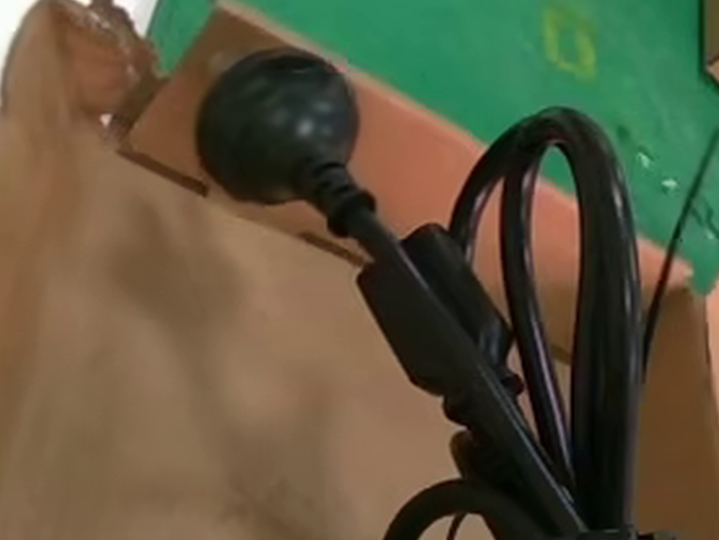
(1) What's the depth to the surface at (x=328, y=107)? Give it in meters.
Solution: Approx. 0.207 meters.
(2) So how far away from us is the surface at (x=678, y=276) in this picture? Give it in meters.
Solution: Approx. 0.324 meters.
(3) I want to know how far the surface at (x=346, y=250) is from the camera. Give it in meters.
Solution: Approx. 0.306 meters.
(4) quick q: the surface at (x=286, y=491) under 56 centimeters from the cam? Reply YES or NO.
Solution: YES.
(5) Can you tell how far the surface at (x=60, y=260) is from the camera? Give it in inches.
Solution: Approx. 9.9 inches.
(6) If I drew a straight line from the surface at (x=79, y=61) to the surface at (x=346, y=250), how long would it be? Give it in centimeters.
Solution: Approx. 9.4 centimeters.
